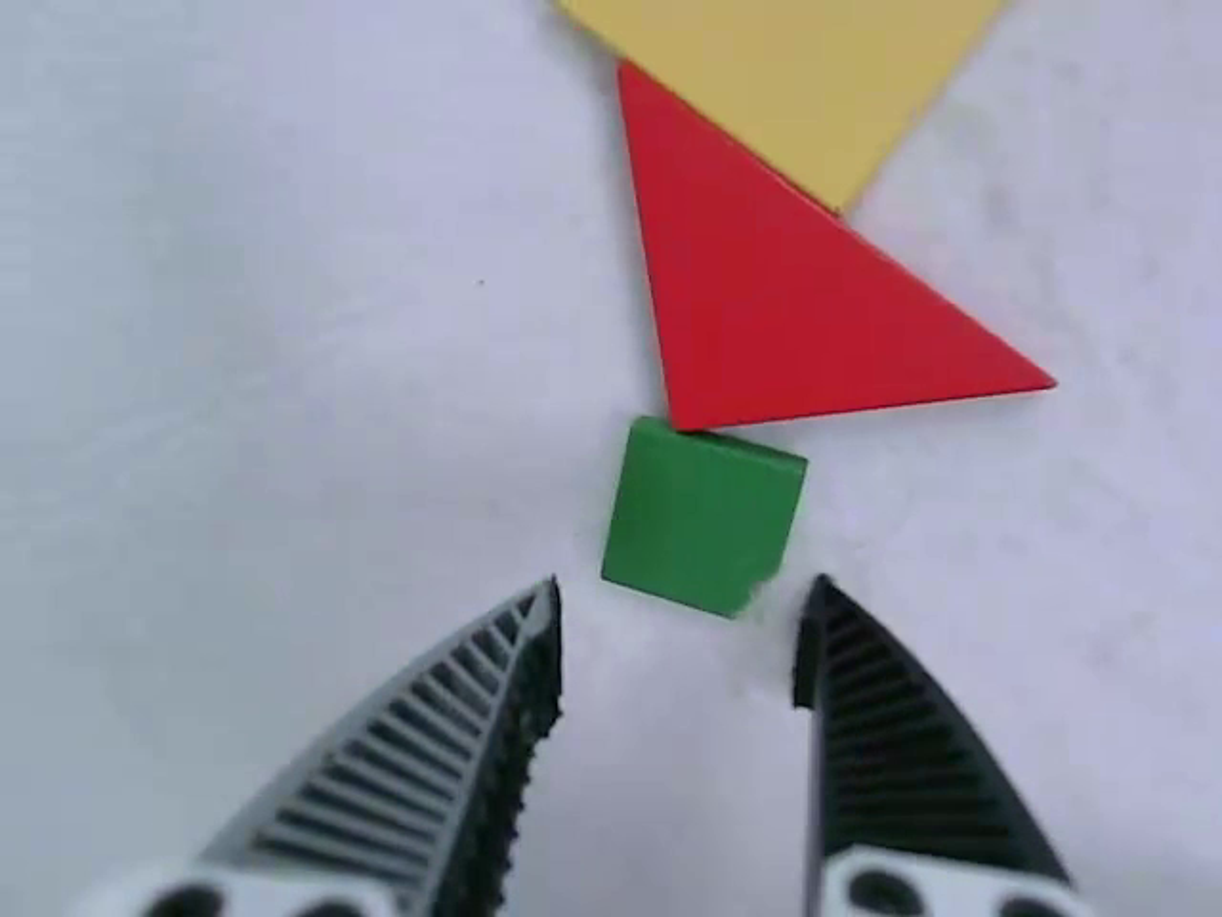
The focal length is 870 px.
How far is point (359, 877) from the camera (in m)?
0.081
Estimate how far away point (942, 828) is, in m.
0.088
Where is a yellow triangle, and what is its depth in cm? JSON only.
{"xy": [793, 65], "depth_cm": 14.0}
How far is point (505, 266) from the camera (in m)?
0.171
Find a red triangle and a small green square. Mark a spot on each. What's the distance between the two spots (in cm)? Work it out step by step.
Red triangle: at (793, 308), depth ≈ 15.2 cm
Small green square: at (701, 518), depth ≈ 16.3 cm
Offset in the image plane ≈ 4.0 cm
Depth offset = 16.3 − 15.2 = 1.1 cm
Distance = √(offset in the image plane² + depth offset²) = √(4.0² + 1.1²) = 4.1 cm
